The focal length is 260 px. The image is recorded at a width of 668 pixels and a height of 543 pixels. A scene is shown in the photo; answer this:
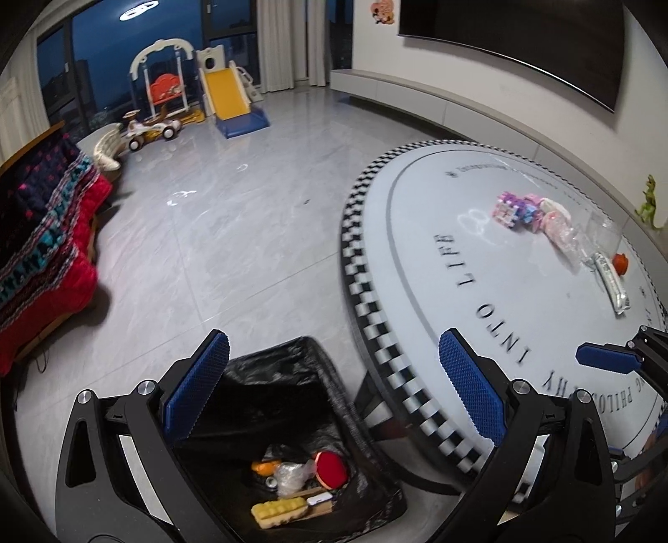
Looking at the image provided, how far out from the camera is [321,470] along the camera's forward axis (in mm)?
405

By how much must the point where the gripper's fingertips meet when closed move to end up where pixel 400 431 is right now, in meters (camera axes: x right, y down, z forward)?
(0.052, 0.097, 0.040)

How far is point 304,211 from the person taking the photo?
101.5 cm

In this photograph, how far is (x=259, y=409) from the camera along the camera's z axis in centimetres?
38.9

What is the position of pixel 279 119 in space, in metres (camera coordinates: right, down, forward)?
(-0.475, -1.226, 1.871)

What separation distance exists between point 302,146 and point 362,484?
1.613 m

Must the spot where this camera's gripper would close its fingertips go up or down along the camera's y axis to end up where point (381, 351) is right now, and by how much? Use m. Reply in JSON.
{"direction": "down", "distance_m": 0.037}

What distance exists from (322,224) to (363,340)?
0.782m

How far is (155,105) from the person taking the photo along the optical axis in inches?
69.17

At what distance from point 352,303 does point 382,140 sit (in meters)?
1.623

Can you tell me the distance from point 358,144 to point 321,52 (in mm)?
2376

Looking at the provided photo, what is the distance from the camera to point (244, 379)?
366mm

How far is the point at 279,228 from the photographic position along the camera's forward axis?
0.944 metres

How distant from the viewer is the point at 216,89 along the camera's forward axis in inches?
70.33

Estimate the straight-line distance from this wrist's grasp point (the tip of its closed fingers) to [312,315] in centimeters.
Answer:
58.8

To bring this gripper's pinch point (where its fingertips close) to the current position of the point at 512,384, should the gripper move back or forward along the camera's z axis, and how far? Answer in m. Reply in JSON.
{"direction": "back", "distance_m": 0.067}

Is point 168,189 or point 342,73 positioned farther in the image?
point 342,73

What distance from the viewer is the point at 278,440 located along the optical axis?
428 millimetres

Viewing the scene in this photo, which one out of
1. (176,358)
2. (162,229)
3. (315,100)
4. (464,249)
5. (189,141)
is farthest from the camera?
(315,100)

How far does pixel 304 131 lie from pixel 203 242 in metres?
1.184

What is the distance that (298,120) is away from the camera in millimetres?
1834

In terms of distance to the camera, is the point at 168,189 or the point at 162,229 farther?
the point at 168,189

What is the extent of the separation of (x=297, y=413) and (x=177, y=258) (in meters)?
0.738

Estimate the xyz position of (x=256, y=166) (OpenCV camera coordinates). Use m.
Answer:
(-0.436, -0.546, 1.288)

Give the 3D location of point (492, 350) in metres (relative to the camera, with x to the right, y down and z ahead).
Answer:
(0.149, 0.080, 0.202)

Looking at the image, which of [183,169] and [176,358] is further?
[183,169]

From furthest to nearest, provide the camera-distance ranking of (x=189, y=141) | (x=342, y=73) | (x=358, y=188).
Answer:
(x=342, y=73), (x=189, y=141), (x=358, y=188)
